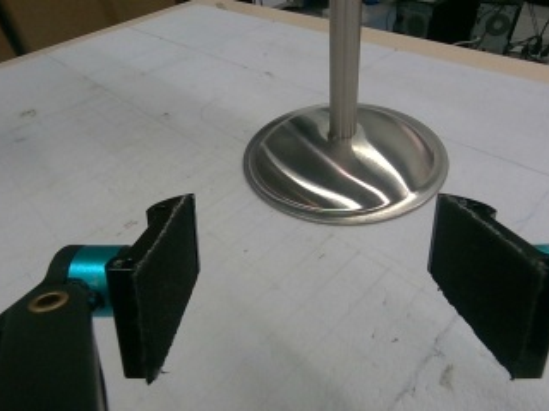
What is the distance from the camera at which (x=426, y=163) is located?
252 mm

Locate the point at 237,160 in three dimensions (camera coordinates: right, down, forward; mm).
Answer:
(-28, -35, 287)

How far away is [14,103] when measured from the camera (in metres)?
0.412

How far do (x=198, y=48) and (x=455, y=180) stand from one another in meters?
0.374

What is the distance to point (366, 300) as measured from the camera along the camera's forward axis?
0.185 metres

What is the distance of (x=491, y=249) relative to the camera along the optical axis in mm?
78

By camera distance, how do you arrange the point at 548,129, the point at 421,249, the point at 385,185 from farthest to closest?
the point at 548,129 > the point at 385,185 > the point at 421,249

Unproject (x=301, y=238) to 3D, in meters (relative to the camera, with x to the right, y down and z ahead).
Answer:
(0.016, 0.020, 0.220)

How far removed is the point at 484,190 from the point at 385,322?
0.119 meters

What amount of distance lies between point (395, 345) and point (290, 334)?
4.8 centimetres

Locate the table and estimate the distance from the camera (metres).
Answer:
[42,129], 0.360 metres

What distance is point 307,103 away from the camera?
1.119ft

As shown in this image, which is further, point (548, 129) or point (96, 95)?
point (96, 95)

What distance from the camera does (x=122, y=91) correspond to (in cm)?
40.6

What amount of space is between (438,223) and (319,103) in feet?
0.836

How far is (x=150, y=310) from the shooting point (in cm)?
7.3

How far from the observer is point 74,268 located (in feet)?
0.246

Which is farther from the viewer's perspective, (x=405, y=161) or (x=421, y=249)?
(x=405, y=161)
